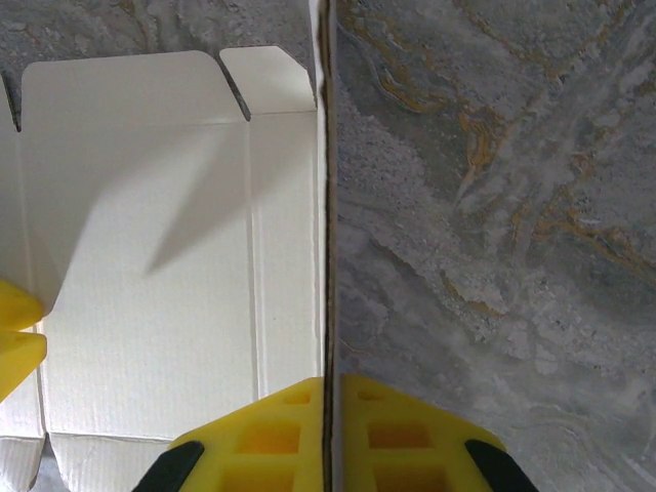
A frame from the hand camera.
What depth would a depth sensor at the camera report for the surface at x=284, y=310?
Answer:
22.5 centimetres
From this vantage point, how far off is the surface at x=437, y=122?
Answer:
20.5 centimetres
how far the surface at x=631, y=23 from the surface at x=462, y=441
Answer:
22.4 centimetres
Which object, the surface at x=462, y=441 or the surface at x=631, y=23, has more distance to the camera?
Answer:
the surface at x=631, y=23
Give me the range from the camera to the surface at x=27, y=358.
Answer:
20.6 centimetres
is the surface at x=248, y=435 behind the surface at x=17, y=362 depth-wise
Reply YES or NO.
Answer:
NO
Measure the surface at x=27, y=358 to the surface at x=17, y=362, straight line.
Answer:
0.6 centimetres
The surface at x=437, y=122 from the surface at x=284, y=310, distance?
Answer:
13.0 centimetres
